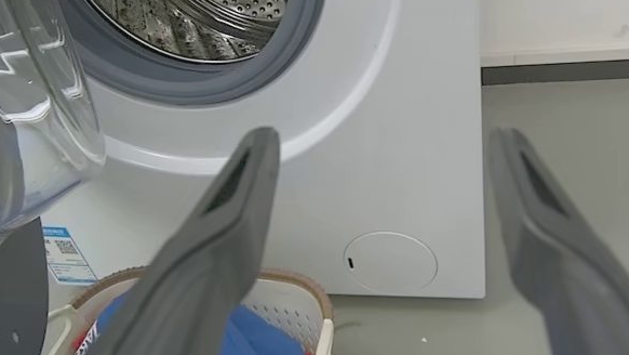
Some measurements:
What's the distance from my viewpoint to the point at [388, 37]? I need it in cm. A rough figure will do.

48 centimetres

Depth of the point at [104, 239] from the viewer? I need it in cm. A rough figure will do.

75 centimetres

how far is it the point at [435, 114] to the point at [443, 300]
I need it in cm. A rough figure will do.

31 centimetres

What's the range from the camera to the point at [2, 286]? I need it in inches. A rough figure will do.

13 inches

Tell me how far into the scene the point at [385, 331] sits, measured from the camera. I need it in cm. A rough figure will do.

70 centimetres

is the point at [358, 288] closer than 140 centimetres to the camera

yes

